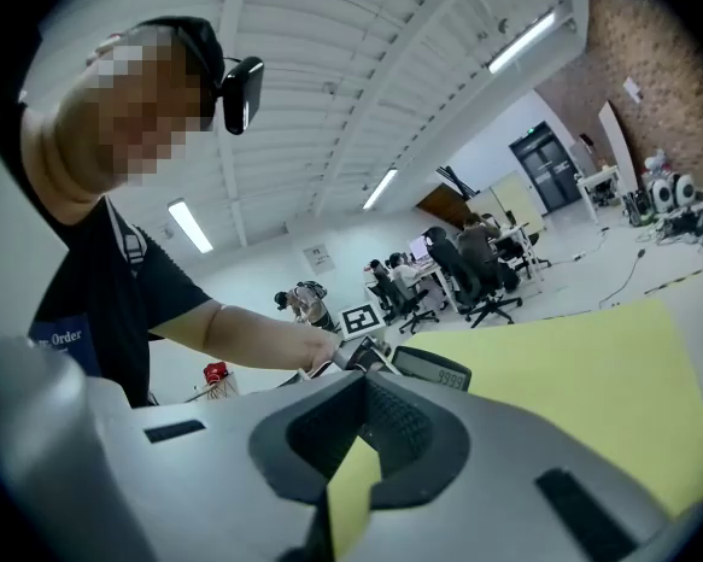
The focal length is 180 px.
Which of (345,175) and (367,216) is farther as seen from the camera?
(367,216)

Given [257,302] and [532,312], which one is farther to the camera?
[257,302]

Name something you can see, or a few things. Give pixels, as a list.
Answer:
- calculator (433, 369)

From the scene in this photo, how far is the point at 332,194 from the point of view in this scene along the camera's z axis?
3433 millimetres

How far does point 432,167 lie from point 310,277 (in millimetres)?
3284

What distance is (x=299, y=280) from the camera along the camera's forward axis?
3367 mm

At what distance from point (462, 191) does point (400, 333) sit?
17.385 ft

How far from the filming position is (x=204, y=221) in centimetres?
222.9

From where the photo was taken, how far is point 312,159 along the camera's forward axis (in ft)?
7.53

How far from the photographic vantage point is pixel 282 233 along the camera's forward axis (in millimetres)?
3562

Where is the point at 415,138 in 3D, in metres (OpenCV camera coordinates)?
(1.090, -2.550, 2.652)

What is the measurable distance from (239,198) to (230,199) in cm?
11.7

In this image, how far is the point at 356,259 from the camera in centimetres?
388.1

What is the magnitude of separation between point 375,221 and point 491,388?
15.061ft

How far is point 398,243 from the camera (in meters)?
4.53

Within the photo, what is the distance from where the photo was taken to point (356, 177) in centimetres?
320.0

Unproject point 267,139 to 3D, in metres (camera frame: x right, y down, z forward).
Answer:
(-0.943, -1.555, 1.639)

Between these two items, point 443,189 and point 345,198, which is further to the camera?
point 443,189
